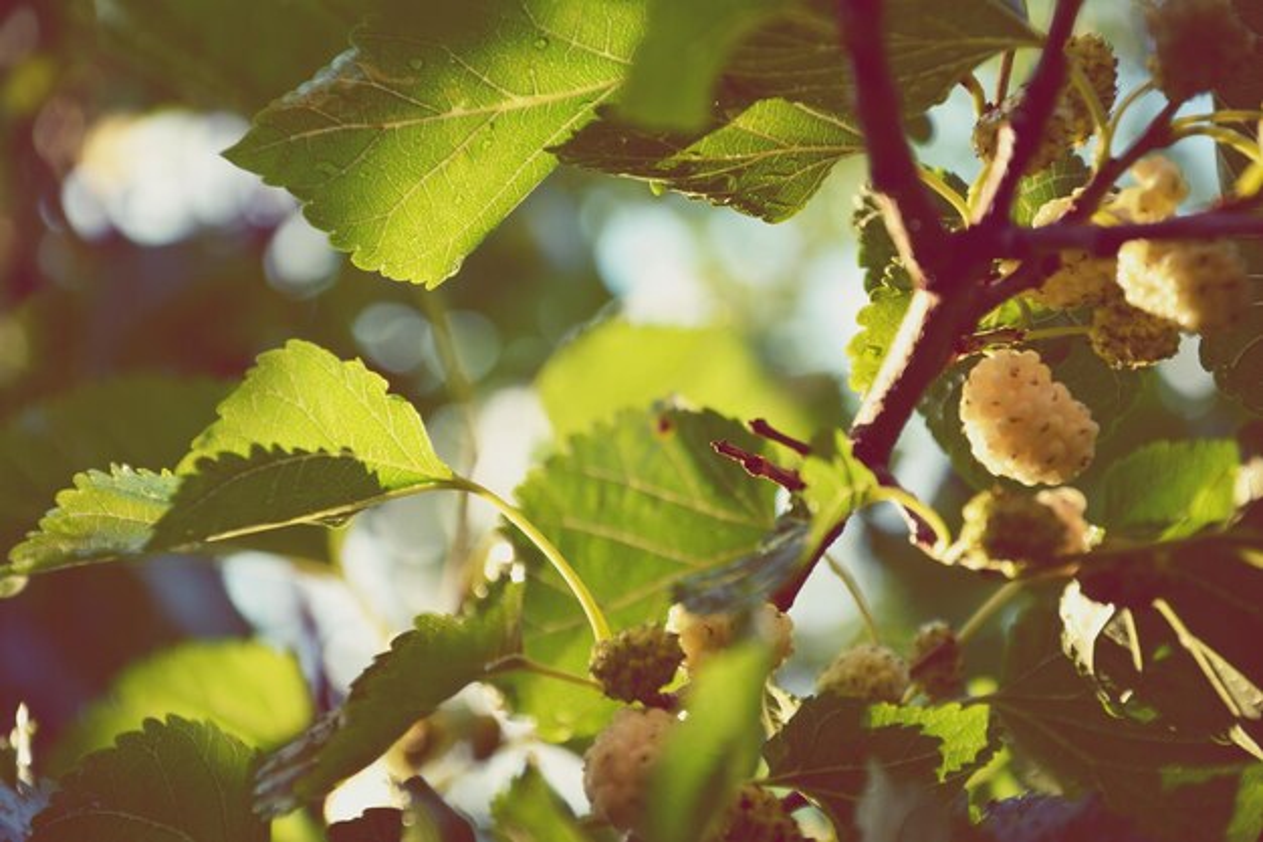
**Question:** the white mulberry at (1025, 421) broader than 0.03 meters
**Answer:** No.

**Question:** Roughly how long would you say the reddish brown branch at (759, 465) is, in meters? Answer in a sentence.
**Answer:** Measured along its longest side, the reddish brown branch at (759, 465) is about 0.015 meters.

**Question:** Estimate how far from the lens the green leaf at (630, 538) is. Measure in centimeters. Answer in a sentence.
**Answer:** The depth of the green leaf at (630, 538) is 40.7 centimeters.

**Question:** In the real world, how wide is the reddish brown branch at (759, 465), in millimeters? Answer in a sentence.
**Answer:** A gripper closing on the reddish brown branch at (759, 465) needs an opening of about 3 millimeters.

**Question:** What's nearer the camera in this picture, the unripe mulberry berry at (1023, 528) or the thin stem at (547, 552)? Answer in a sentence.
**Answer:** Weighing the unripe mulberry berry at (1023, 528) against the thin stem at (547, 552) for camera distance, the nearer is the unripe mulberry berry.

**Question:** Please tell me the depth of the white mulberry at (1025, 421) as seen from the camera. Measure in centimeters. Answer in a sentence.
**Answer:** From the lens, the white mulberry at (1025, 421) is about 31.5 centimeters away.

